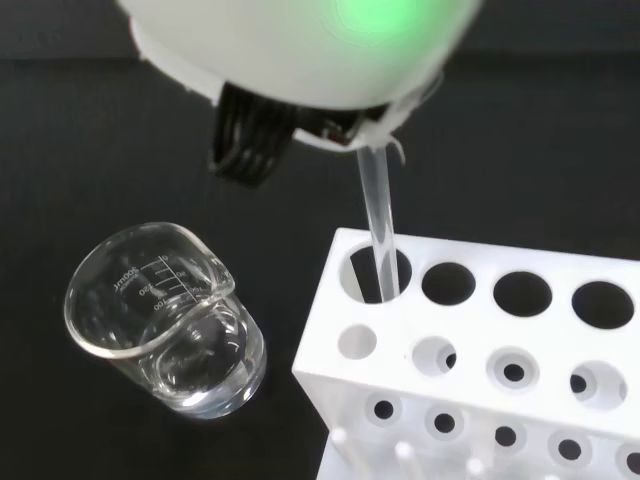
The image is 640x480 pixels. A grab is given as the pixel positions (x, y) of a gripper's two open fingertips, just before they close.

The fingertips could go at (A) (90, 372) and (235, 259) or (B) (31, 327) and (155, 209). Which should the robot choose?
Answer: A

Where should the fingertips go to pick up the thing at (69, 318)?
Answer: [[88, 382], [235, 252]]

